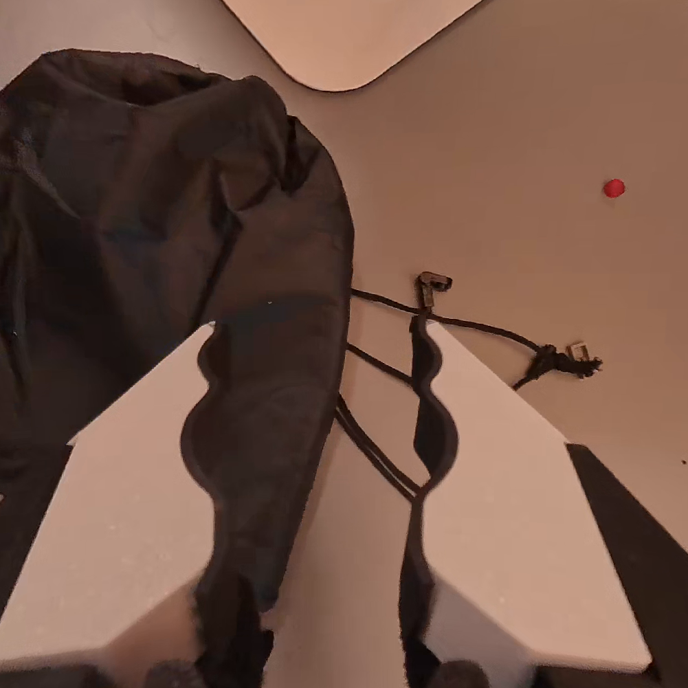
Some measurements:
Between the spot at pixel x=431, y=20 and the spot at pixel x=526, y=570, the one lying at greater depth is the spot at pixel x=431, y=20.
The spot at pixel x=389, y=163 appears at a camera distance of 254 millimetres.
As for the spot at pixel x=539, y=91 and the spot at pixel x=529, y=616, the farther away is the spot at pixel x=539, y=91.
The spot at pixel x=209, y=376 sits 112 millimetres from the camera.
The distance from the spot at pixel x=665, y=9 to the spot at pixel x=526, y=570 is 306 millimetres.
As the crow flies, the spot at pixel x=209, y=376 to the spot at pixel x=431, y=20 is 227 millimetres.
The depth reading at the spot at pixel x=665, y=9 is 279 millimetres.
